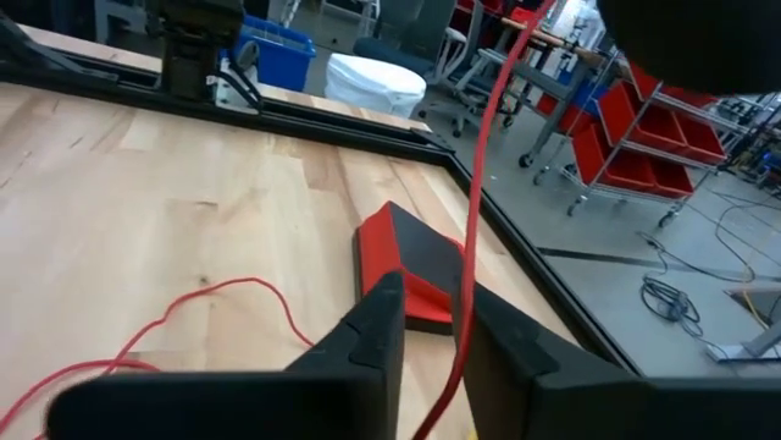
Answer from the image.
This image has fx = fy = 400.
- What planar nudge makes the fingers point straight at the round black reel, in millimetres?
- Right 63 millimeters; up 65 millimeters.
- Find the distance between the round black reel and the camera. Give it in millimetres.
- Approximately 86 millimeters.
